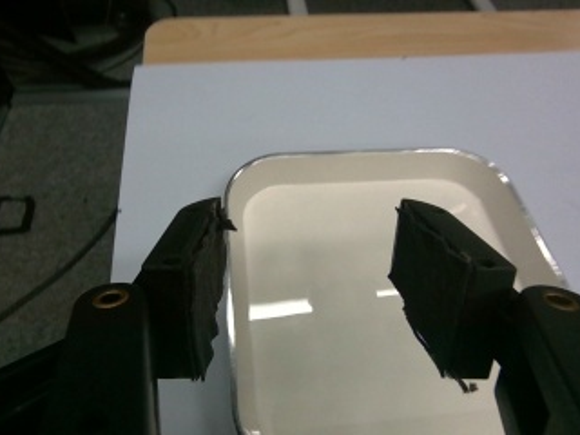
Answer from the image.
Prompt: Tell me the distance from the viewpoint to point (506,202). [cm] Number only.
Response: 21.0

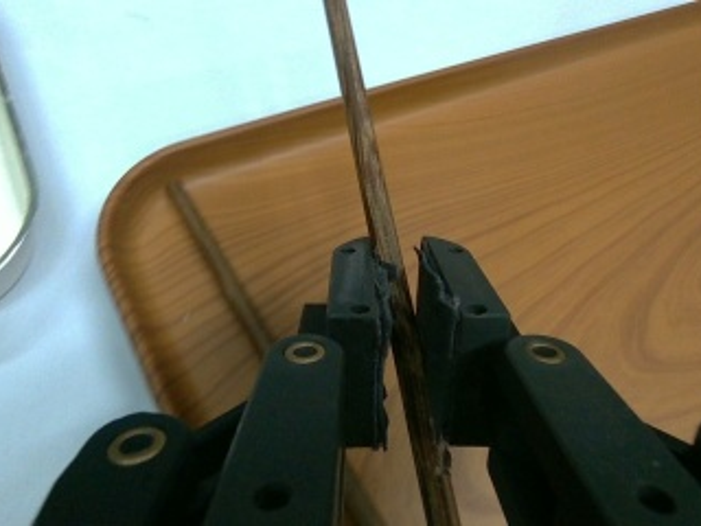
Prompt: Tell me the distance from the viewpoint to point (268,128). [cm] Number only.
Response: 15.6

